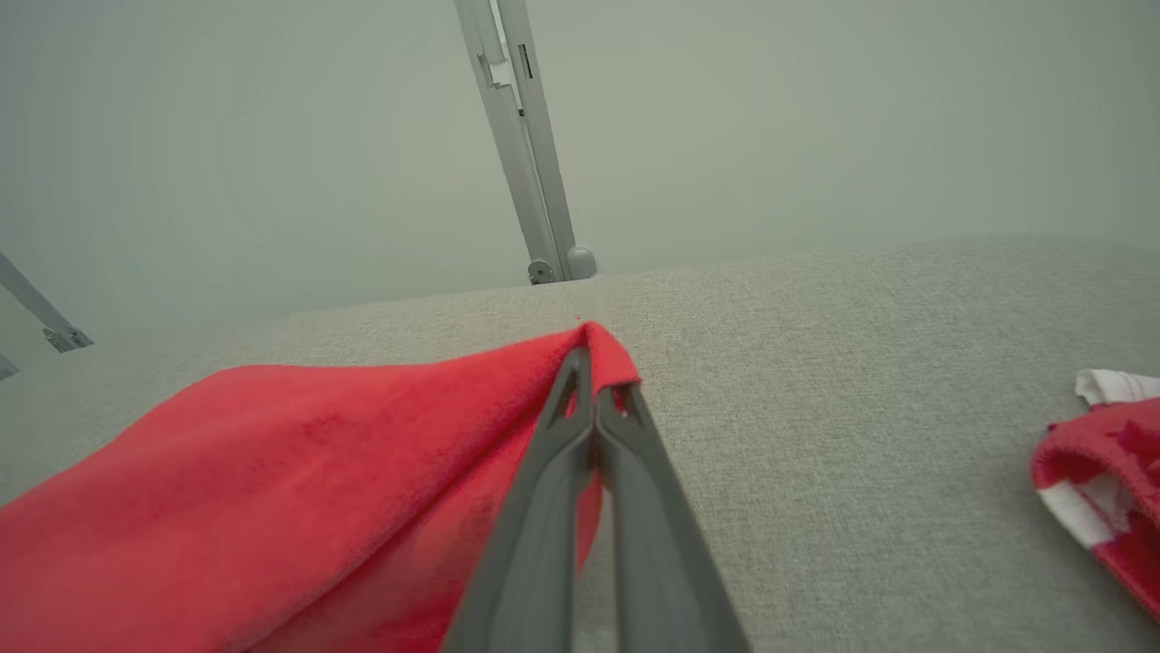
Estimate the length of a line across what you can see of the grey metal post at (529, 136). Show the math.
Physical size ≈ 7.2 cm
Edges: (496, 146), (552, 131)
Size in pixels = √((552 - 496)² + (146 - 131)²) = 58 px
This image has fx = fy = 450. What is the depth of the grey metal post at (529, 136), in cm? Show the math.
Depth = focal length · physical size / size in pixels = 450 · 7.2 / 58 = 55.9 cm
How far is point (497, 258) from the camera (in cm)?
65.1
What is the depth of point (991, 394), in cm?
19.2
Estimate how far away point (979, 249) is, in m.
0.296
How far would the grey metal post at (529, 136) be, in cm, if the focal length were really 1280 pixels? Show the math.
Depth = focal length · physical size / size in pixels = 1280 · 7.2 / 58 = 158.9 cm
